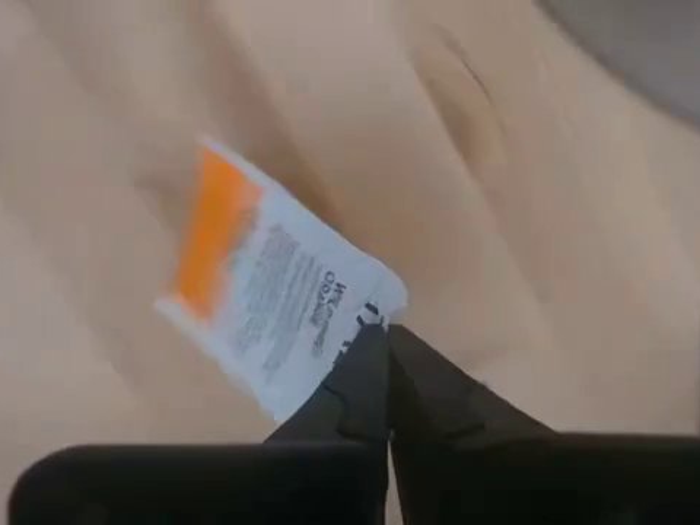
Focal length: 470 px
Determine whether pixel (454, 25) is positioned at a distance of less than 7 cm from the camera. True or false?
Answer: False.
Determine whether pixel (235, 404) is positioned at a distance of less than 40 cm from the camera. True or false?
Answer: True.
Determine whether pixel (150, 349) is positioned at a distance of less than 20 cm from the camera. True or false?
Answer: True.
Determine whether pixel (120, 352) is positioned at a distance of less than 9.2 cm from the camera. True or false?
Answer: False.
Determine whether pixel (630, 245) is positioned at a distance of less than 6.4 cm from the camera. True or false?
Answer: False.
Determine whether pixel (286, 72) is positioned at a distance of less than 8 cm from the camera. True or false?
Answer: False.
